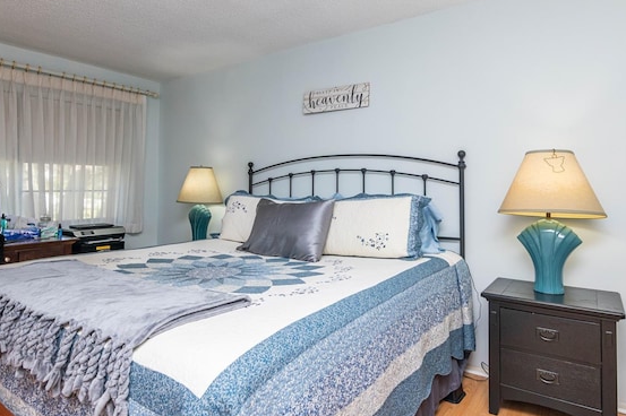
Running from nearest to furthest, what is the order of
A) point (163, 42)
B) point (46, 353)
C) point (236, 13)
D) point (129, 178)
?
point (46, 353), point (236, 13), point (163, 42), point (129, 178)

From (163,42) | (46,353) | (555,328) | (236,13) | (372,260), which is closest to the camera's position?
(46,353)

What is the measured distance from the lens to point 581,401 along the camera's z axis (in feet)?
5.62

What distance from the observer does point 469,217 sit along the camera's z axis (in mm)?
2397

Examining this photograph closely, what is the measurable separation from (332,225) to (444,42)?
54.1 inches

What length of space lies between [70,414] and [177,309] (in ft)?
1.44

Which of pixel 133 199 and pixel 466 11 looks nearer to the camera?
pixel 466 11

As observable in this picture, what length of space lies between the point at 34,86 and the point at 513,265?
3.88m

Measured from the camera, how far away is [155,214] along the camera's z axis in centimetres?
433

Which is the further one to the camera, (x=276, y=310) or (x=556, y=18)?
(x=556, y=18)

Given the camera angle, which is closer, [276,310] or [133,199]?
[276,310]

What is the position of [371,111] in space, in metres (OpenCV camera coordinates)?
(0.42, -0.69, 2.77)

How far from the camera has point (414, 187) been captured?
8.56 feet

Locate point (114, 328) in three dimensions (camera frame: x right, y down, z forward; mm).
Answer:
(-507, 309, 1026)

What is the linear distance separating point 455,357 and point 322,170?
161 centimetres

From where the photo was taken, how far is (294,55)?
318 centimetres

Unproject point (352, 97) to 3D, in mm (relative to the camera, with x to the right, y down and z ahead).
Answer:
(288, -798, 2834)

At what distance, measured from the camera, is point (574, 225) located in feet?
6.80

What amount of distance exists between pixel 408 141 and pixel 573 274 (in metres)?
1.23

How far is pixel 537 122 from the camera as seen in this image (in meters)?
2.17

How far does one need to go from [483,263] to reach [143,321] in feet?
6.48

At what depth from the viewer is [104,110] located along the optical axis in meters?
3.76

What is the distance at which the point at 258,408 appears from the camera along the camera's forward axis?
0.82 m
